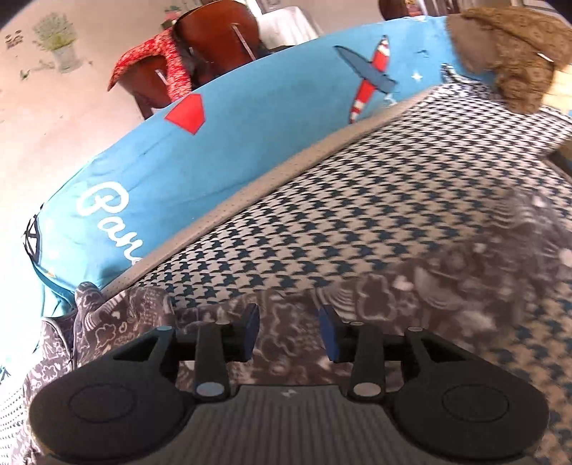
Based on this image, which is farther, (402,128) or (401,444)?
(402,128)

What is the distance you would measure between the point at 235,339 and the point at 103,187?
34.4 centimetres

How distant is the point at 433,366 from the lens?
6.1 cm

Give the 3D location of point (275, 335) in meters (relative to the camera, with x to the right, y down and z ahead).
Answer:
(-0.010, 0.066, 0.197)

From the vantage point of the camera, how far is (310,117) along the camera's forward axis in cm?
36.9

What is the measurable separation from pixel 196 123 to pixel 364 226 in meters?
0.262

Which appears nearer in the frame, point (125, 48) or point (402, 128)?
point (402, 128)

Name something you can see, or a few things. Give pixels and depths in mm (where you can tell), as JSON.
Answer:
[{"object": "brown garment", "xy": [515, 49]}, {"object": "cover", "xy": [357, 200], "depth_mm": 280}, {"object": "red cloth", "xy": [175, 64], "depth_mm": 805}]

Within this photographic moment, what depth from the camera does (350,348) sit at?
0.088 m

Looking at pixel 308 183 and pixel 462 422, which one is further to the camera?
pixel 308 183

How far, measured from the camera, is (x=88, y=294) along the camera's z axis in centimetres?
27.1

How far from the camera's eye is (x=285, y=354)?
18.6 centimetres

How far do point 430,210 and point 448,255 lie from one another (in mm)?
62

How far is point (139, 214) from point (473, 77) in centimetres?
66.5

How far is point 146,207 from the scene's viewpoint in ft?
1.095

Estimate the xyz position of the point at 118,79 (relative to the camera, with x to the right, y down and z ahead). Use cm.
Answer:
(-80.1, -79.6, 87.9)

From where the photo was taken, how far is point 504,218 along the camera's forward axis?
17.3 centimetres

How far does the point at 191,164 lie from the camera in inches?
13.29
